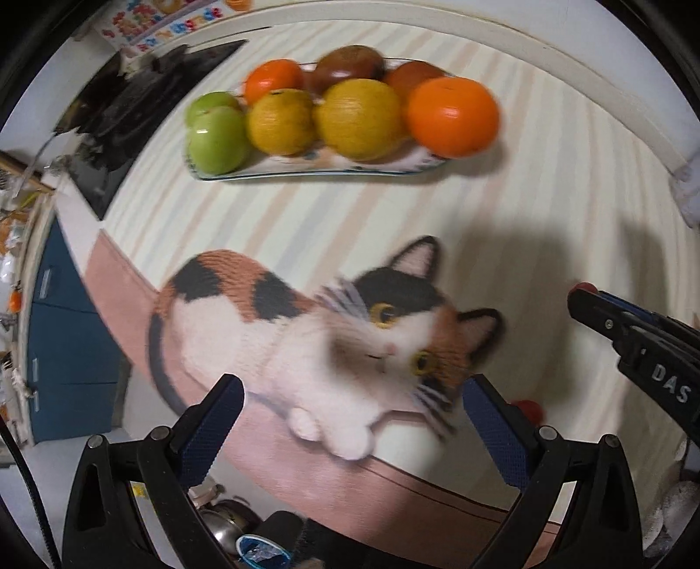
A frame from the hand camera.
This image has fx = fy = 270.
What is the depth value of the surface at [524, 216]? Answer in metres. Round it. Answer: Approximately 0.17 metres.
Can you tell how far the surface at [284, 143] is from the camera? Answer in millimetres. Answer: Approximately 171 millimetres.
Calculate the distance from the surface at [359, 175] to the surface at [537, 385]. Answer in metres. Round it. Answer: Approximately 0.21 metres.
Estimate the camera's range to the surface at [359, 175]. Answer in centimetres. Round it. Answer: Approximately 19 centimetres.
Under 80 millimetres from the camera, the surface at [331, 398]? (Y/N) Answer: N.
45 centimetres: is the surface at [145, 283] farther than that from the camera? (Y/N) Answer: N.
